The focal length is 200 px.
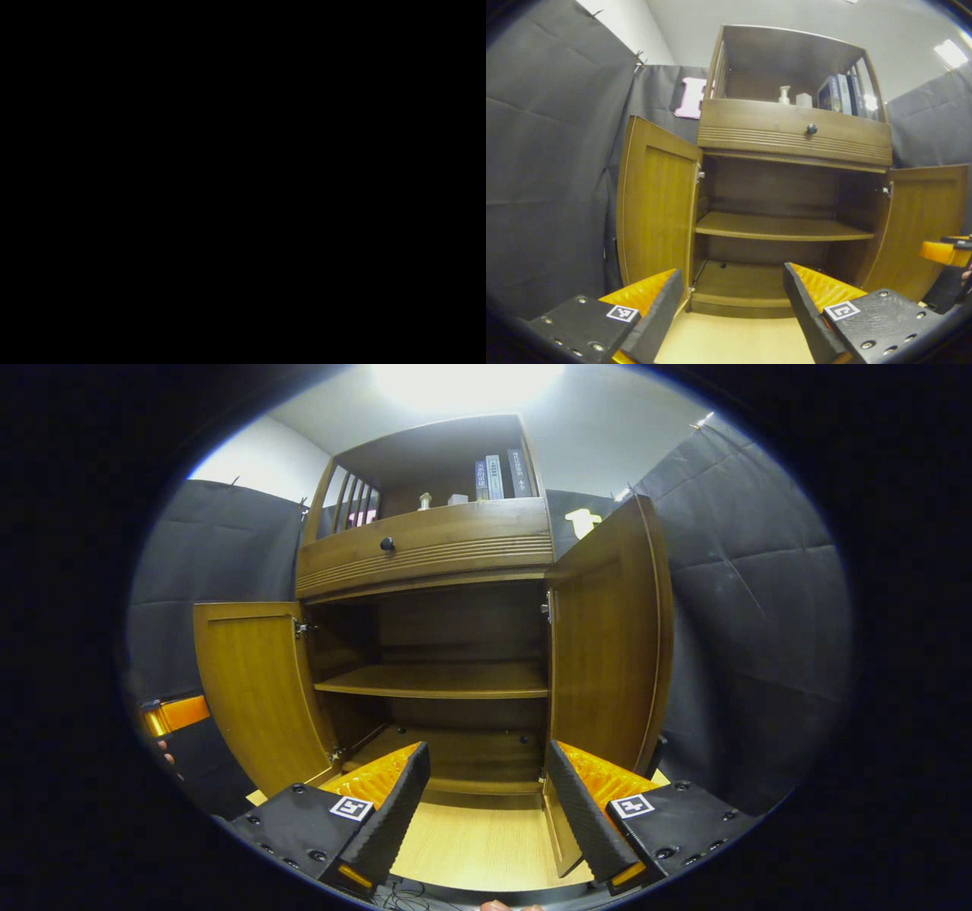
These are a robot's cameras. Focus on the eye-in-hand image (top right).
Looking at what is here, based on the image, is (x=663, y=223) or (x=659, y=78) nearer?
(x=663, y=223)

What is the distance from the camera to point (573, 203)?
0.696 m

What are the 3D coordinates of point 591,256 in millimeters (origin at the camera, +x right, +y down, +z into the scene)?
(-714, 451, 757)

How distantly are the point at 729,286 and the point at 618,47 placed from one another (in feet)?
5.167

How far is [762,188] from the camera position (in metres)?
0.839

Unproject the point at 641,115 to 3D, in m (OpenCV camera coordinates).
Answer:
(-0.539, -0.457, 1.038)

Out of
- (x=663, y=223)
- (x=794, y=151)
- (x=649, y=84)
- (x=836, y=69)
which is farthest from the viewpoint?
(x=649, y=84)

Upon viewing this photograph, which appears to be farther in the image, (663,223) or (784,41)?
(784,41)

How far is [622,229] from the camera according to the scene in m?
0.220

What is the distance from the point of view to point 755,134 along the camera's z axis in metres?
0.484

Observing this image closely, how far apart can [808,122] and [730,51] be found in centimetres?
60.0

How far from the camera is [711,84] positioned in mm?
520

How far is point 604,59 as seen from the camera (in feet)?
2.366

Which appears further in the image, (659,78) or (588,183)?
(659,78)

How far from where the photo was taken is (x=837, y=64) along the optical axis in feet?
2.200

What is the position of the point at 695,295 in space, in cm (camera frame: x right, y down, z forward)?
(-11.0, 43.4, 54.1)

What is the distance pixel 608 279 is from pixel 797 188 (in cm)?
120.8

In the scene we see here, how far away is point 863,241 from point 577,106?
1.367 metres

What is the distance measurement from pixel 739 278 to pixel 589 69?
136.0 cm

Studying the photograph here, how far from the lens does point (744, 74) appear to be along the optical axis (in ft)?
2.717

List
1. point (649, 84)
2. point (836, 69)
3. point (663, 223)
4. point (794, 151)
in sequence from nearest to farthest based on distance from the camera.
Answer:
1. point (663, 223)
2. point (794, 151)
3. point (836, 69)
4. point (649, 84)

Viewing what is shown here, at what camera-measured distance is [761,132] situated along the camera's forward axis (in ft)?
1.588

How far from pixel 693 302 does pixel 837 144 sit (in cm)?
73.8
